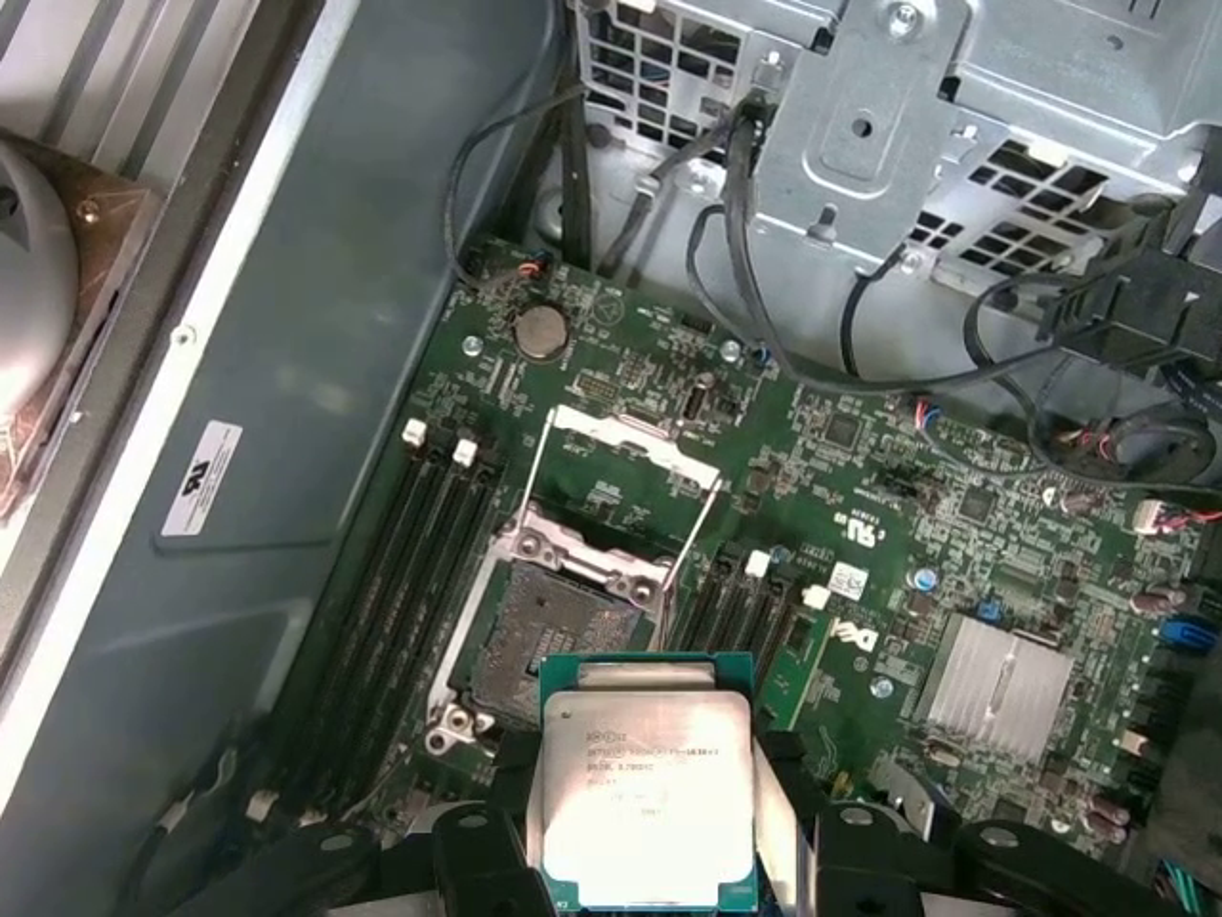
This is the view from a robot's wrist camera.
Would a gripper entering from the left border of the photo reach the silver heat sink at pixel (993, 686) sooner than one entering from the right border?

no

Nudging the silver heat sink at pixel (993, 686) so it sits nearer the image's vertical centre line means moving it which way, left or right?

left

